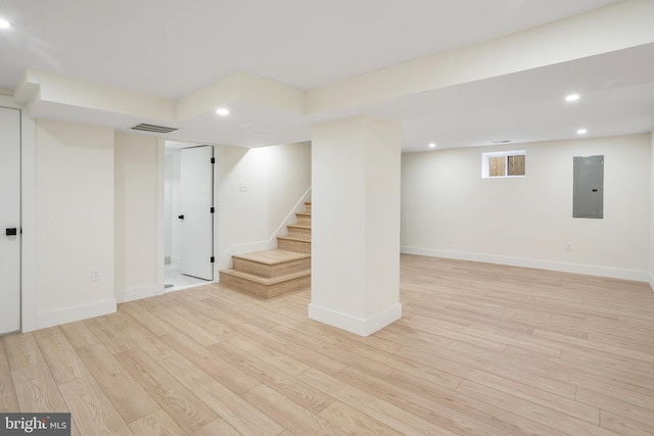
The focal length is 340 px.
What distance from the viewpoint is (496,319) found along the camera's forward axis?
3.58m

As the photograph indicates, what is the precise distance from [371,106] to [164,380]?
2.62 metres

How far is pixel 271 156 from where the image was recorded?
5.67m

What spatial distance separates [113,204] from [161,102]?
1.43m

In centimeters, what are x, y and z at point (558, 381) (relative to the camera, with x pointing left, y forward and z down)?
(-162, 236, 115)

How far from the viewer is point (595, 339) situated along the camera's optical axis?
10.0ft

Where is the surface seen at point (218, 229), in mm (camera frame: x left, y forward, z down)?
(1637, 5066, 169)

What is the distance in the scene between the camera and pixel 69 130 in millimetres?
3432

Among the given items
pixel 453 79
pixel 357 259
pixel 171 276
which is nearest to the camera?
pixel 453 79

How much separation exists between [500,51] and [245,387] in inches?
108

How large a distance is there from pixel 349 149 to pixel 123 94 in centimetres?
215

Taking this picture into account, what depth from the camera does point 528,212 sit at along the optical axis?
603cm

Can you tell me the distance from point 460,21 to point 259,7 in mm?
1128

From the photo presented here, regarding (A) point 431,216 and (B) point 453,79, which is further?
(A) point 431,216

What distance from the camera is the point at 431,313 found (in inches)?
147

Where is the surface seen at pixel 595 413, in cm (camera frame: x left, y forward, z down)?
(-160, 201, 117)

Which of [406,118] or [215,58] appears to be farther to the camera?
[406,118]

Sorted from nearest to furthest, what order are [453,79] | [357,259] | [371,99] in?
[453,79] < [371,99] < [357,259]

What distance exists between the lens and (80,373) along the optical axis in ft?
8.13

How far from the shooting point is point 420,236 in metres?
7.47

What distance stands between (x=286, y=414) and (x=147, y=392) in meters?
0.97

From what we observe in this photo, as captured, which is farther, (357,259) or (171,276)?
(171,276)

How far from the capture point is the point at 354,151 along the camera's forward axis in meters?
3.18
